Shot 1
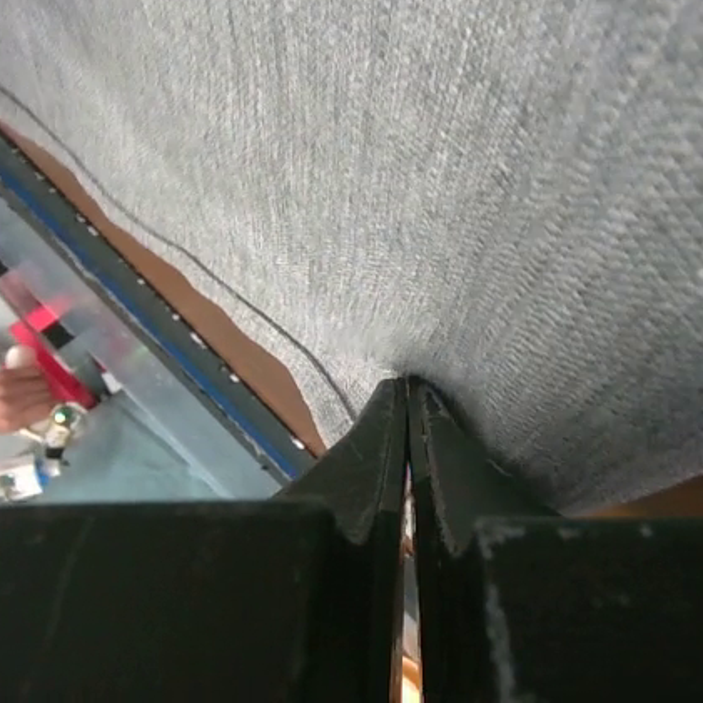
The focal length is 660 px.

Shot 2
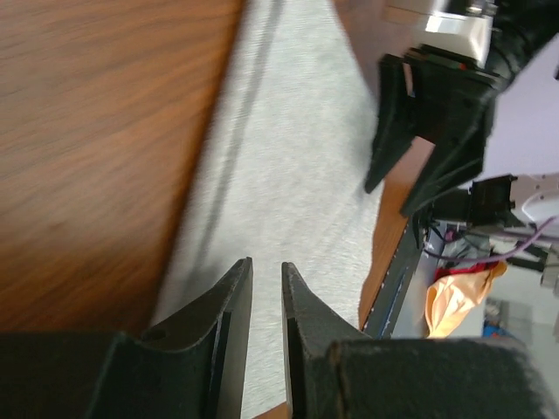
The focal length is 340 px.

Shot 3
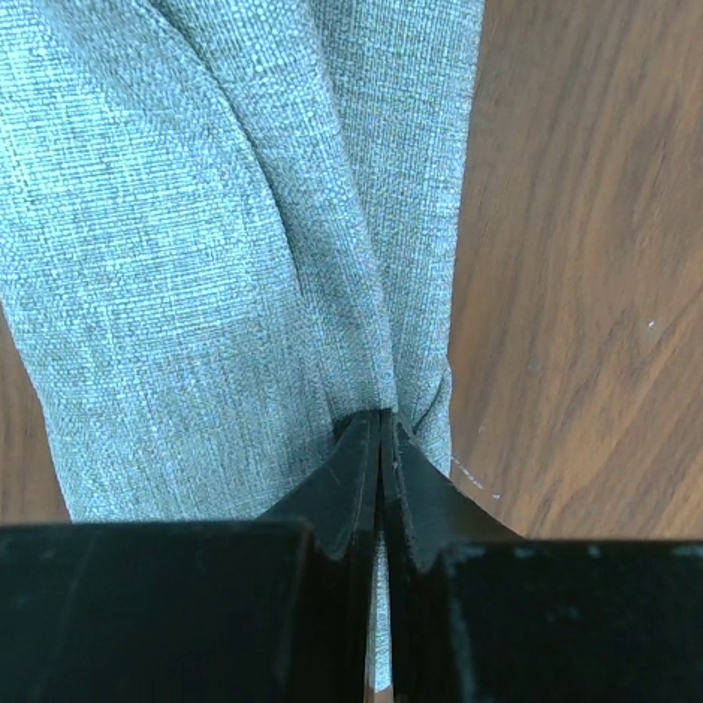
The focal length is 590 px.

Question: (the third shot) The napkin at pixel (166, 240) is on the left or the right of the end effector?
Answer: left

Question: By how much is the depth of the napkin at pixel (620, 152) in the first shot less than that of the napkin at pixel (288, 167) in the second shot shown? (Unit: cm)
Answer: 13.7cm

